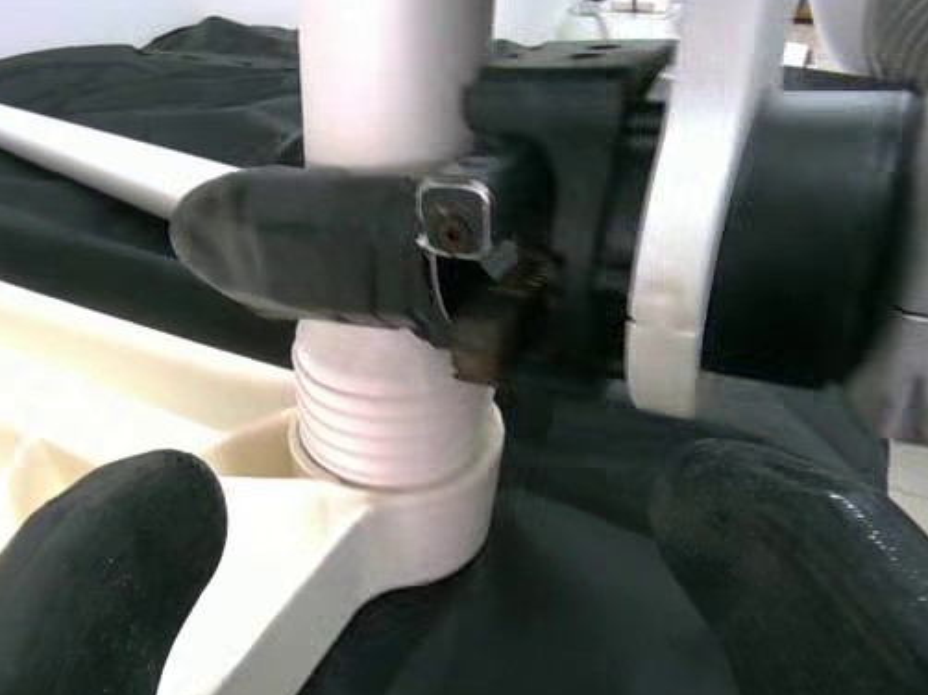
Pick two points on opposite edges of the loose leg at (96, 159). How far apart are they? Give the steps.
Real size ≈ 3.0 cm
Endpoints: (89, 188), (104, 132)
Apparent size = √((104 − 89)² + (188 − 132)²) = 58 px
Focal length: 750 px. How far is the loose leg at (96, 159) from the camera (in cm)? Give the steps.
Depth = focal length × real size ÷ apparent size = 750 × 3.0 ÷ 58 = 38.8 cm
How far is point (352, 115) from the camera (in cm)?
13.3
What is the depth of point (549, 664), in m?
0.17
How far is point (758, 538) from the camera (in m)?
0.08
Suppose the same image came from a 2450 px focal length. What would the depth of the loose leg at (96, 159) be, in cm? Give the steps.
Depth = focal length × real size ÷ apparent size = 2450 × 3.0 ÷ 58 = 126.7 cm
